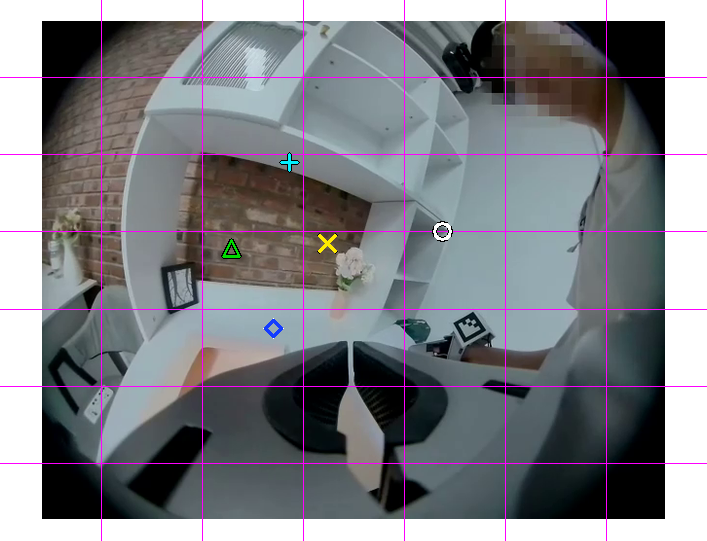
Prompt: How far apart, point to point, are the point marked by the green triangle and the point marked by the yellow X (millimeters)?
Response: It's about 399 millimeters.

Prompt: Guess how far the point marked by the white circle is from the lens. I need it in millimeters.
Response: About 588 millimeters.

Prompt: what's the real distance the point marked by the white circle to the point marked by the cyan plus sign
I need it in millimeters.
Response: 651 millimeters

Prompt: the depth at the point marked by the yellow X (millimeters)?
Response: 657 millimeters.

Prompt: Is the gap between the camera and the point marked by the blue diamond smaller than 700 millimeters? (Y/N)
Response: Y

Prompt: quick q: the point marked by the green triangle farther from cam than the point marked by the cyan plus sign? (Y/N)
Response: Y

